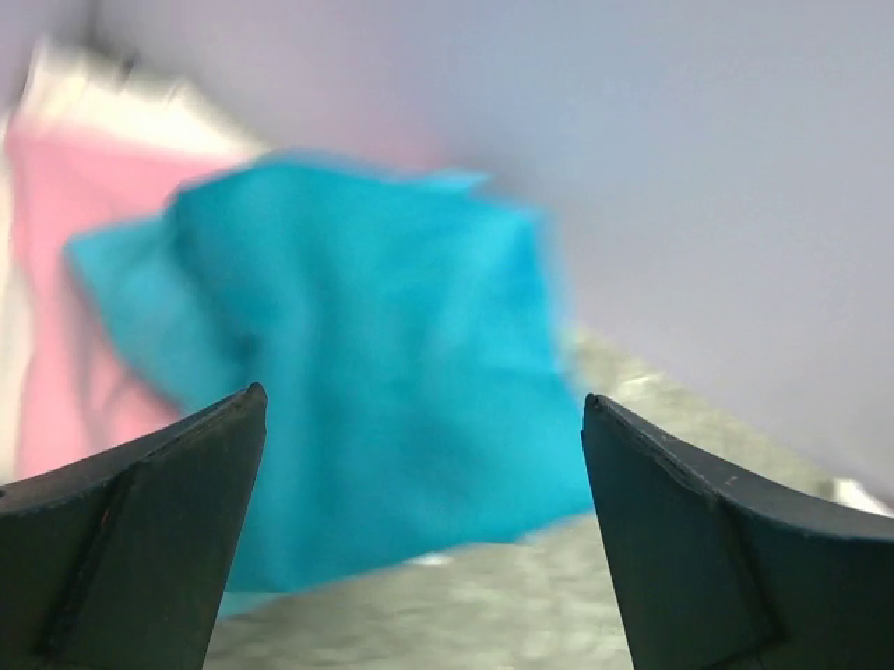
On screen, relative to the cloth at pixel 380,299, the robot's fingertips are lower.
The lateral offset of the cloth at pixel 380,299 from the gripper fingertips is 2.8 cm to the left.
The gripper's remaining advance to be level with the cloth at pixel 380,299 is 10.8 cm.
